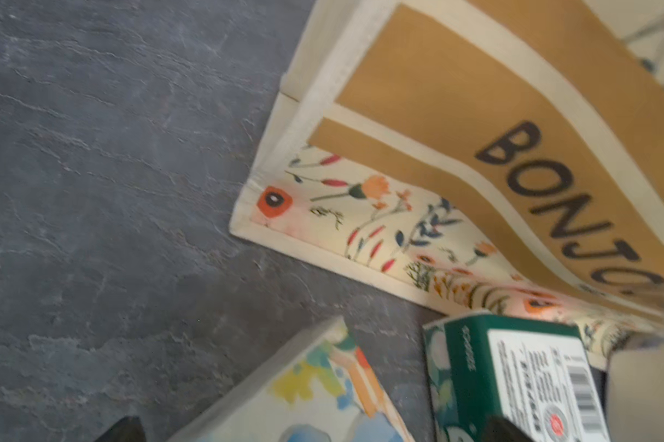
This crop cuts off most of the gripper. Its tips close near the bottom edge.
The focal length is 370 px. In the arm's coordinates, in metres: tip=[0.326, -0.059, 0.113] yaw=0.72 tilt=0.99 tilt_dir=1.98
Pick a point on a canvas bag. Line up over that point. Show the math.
Canvas bag: pixel (561, 92)
Spot straight below the gripper: (255, 425)
Offset right in the image ≈ 0.071 m
Offset up in the image ≈ 0.096 m
Image right, in the arm's axes = (cos(yaw), sin(yaw)) = (cos(0.72), sin(0.72)) = (0.752, 0.659)
Image up, in the arm's axes = (-sin(yaw), cos(yaw)) = (-0.659, 0.752)
Move = offset right · image right + offset up · image up = 0.071 · (0.752, 0.659) + 0.096 · (-0.659, 0.752) = (-0.010, 0.119) m
Target = tip + move = (0.326, -0.059) + (-0.010, 0.119) = (0.316, 0.060) m
Length of the move = √((-0.010)² + 0.119²) = 0.119 m
Lined up before moving (within 0.02 m)? 0.119 ≥ 0.02, so no
